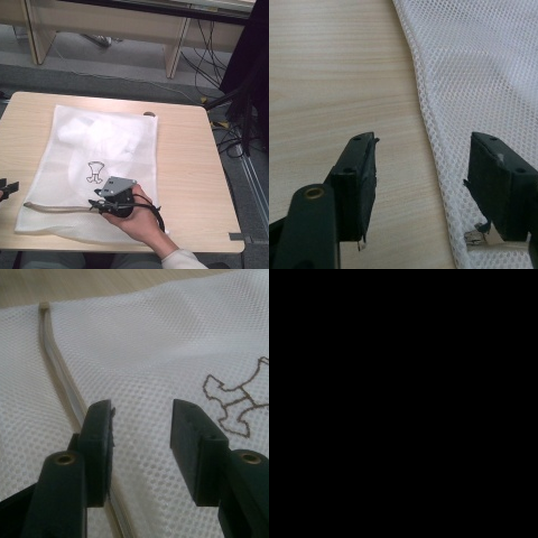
Any idea how far point (x=202, y=457) is from the zipper at (x=58, y=361)? Report lengths in millimetres. Leave out the unit.
170
Depth ordering question: the zipper at (x=58, y=361) in front of point (x=265, y=437) relative to the camera?
No
Tell me how far it is between point (x=118, y=304) and point (x=205, y=489). Report lengths in millimetres. Leave out the unit.
241
What's the camera depth reading for point (x=202, y=457)? Report lengths in millimetres. Leave out the unit.
76
Is point (x=236, y=430) farther from the camera than point (x=256, y=367)?
No
